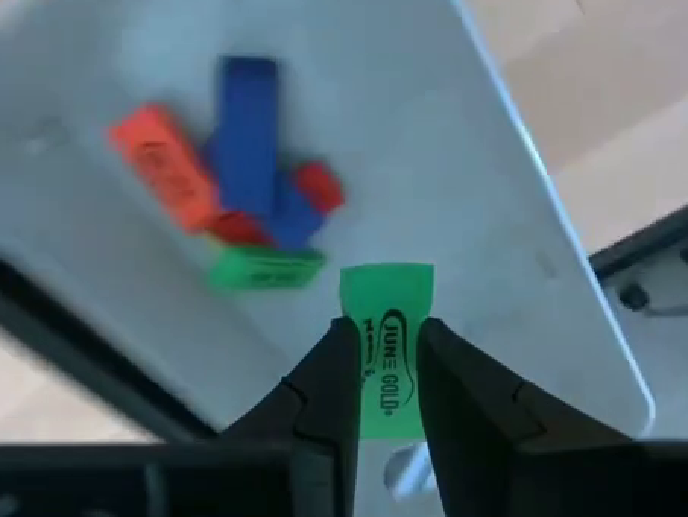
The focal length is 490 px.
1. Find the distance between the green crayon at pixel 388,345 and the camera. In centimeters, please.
10.4 centimeters.
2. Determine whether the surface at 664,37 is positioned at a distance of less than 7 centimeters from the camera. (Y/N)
N.
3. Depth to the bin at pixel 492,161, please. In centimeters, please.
18.6 centimeters.
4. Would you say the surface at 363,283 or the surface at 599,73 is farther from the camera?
The surface at 599,73.
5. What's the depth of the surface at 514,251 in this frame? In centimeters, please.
20.6 centimeters.
